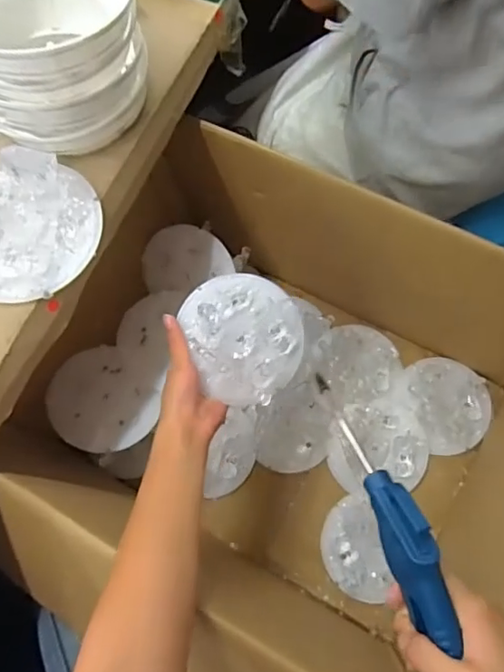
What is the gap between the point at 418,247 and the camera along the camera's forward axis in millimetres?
577

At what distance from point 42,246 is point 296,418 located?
0.419 meters

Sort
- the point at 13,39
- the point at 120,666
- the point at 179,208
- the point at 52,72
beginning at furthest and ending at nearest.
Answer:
the point at 179,208
the point at 13,39
the point at 52,72
the point at 120,666

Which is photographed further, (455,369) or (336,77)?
(455,369)

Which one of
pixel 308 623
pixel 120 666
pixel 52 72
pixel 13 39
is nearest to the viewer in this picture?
pixel 120 666

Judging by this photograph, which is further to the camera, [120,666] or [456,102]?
[456,102]

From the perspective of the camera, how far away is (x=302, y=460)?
29.28 inches

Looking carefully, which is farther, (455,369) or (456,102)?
(455,369)

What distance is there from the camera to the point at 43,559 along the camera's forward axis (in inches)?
20.10

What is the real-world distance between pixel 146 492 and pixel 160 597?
99 mm

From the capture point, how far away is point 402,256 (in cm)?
60.9

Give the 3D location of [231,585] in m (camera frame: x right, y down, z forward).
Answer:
(-0.024, 0.307, 0.693)

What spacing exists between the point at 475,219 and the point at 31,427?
63.7 centimetres

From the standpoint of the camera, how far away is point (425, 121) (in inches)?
22.50

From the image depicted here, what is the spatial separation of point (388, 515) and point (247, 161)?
1.328 ft

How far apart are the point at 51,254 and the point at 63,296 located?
0.036 meters

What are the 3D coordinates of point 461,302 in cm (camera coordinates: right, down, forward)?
(23.5, -3.8, 61.2)

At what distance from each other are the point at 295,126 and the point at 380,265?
0.677 ft

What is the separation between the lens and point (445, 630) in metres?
0.328

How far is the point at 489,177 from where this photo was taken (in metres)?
0.589

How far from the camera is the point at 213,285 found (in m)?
0.557

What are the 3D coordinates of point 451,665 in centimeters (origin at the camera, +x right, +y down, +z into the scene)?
(11.3, 18.6, 31.3)

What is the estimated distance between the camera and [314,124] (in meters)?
0.679
